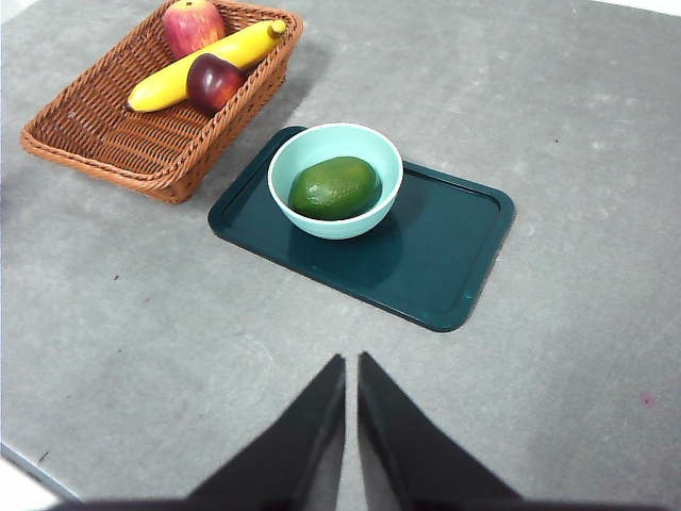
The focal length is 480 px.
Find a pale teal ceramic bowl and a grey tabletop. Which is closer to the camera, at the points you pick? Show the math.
Pale teal ceramic bowl: pixel (285, 192), depth ≈ 43.0 cm
Grey tabletop: pixel (596, 128), depth ≈ 51.1 cm
Depths: 43.0 < 51.1
Closer: pale teal ceramic bowl
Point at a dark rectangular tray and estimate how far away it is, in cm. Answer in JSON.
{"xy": [447, 267], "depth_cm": 42.4}
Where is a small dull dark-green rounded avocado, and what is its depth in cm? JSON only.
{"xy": [335, 188], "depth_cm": 42.2}
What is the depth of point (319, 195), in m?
0.422
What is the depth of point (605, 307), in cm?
39.5
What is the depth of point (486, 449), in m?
0.341
